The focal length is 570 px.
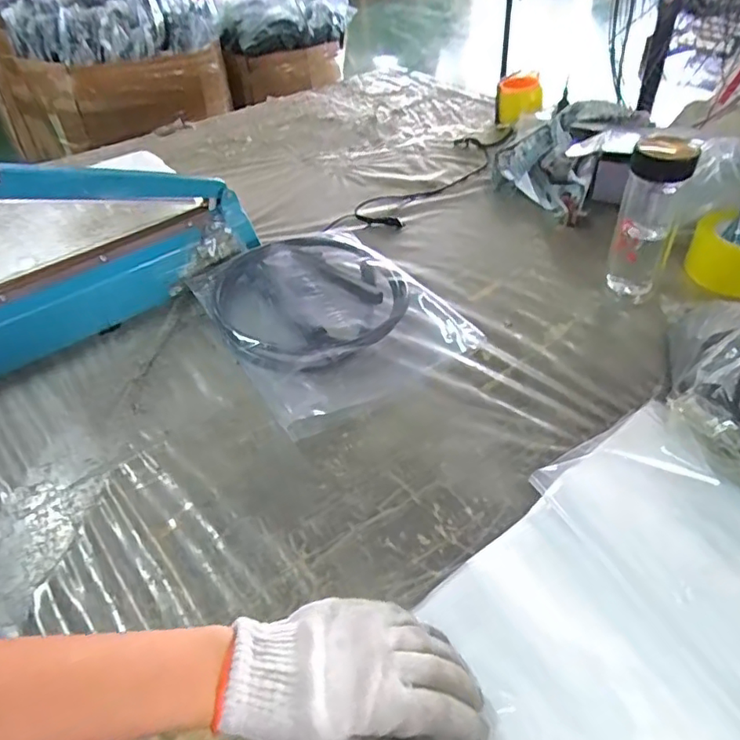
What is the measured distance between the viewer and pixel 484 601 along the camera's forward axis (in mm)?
416

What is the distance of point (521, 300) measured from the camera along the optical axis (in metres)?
0.745

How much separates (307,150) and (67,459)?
813 mm

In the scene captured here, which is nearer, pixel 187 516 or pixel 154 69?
pixel 187 516

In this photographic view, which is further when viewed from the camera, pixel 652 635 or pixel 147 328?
pixel 147 328

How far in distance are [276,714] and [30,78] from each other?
2.442 meters

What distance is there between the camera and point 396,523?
0.499 m

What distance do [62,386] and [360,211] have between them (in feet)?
1.690

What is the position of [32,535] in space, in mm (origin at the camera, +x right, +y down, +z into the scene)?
(-299, 147, 509)

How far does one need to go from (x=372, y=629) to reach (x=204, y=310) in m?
0.517

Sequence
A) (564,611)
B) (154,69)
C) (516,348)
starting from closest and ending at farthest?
(564,611) < (516,348) < (154,69)

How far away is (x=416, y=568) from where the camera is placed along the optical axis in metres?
0.467

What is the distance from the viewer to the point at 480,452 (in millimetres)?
551

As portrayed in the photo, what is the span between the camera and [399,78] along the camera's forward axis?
1530 mm

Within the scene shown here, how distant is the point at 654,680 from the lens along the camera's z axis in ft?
1.223

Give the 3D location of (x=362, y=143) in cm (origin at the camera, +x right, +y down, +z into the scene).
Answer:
(-1.6, -47.5, 120.4)

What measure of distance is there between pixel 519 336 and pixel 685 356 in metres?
0.179

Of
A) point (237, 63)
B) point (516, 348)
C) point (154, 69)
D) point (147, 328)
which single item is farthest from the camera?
point (237, 63)

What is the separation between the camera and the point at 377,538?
1.604 feet

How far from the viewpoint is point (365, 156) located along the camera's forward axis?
1146 millimetres

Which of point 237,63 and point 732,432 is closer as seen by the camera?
point 732,432

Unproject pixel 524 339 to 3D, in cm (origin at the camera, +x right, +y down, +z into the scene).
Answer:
(18.2, -3.7, 67.9)

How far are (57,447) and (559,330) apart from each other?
56.9 cm
